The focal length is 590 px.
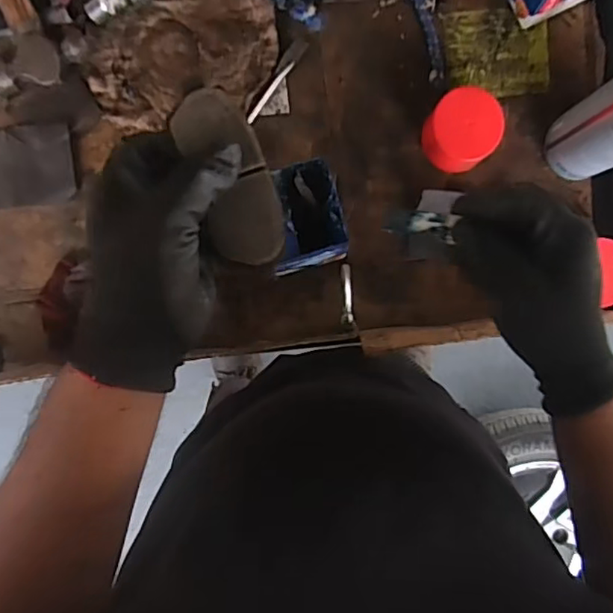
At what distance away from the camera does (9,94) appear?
57.4cm

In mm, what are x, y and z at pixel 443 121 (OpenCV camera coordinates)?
(124, -162, 535)

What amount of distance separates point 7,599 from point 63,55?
0.450 metres

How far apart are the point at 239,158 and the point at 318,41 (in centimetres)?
29.4

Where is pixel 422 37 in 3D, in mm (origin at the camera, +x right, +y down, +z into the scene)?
(113, -252, 581)

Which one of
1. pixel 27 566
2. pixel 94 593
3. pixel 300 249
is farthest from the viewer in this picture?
pixel 300 249

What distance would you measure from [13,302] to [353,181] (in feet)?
1.116

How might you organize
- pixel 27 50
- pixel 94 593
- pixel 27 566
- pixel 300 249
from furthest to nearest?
pixel 27 50 > pixel 300 249 > pixel 94 593 > pixel 27 566

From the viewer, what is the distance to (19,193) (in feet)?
1.884

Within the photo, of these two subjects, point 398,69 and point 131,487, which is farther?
point 398,69

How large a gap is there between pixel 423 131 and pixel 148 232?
1.128 feet

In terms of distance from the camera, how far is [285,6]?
576 millimetres

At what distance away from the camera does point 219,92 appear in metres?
0.359

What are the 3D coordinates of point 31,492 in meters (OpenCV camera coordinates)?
(-0.148, 0.102, 0.321)

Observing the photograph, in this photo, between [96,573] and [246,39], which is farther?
[246,39]

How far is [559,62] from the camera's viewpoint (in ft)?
1.938

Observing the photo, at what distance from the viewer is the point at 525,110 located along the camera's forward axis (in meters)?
0.588

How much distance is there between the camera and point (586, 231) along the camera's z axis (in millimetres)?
351

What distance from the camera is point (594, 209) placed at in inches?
22.70

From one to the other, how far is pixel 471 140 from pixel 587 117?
9.7 cm

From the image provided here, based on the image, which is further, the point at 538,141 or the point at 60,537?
the point at 538,141

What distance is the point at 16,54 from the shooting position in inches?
21.93

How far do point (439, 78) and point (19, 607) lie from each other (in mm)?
541
